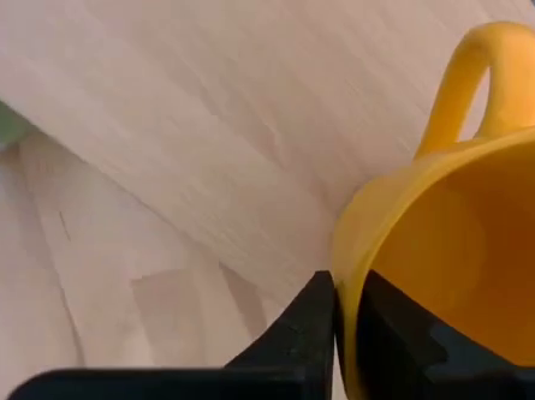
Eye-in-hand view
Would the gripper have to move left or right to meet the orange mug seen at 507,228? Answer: Right.
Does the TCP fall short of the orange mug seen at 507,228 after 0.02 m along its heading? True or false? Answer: True.
